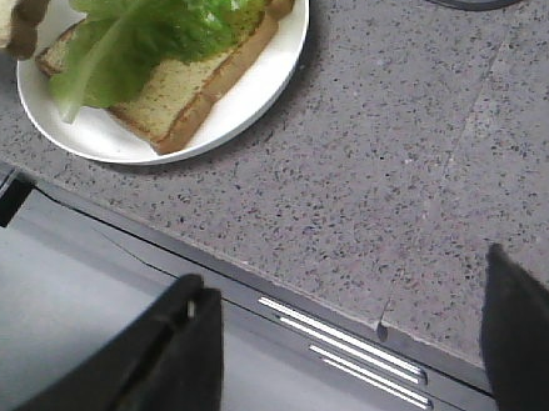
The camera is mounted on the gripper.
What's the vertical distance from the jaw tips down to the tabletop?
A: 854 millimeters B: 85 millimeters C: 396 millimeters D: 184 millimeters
D
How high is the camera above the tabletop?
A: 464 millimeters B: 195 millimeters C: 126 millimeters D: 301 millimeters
D
